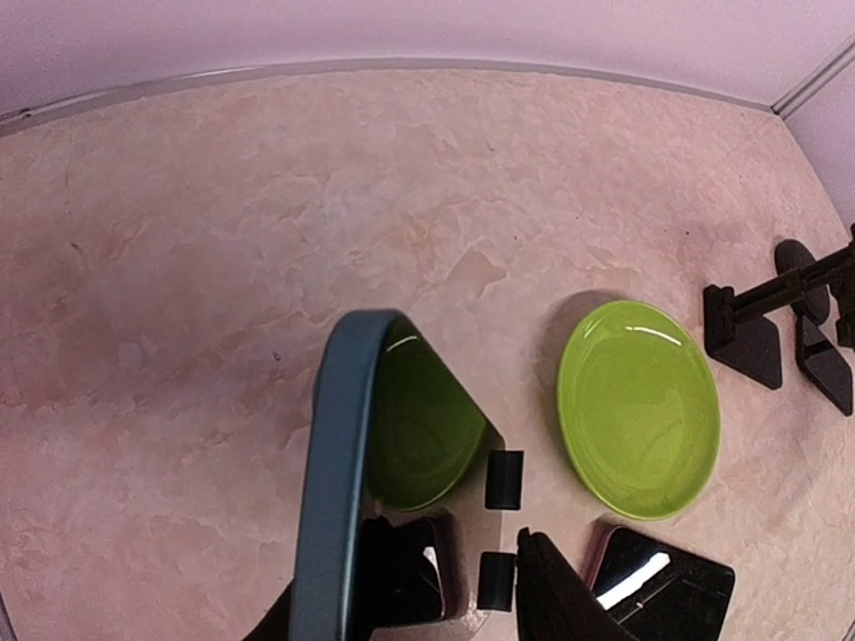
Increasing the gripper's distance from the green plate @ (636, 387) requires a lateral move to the left.
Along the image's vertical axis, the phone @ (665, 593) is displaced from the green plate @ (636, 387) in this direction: down.
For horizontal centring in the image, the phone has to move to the left.
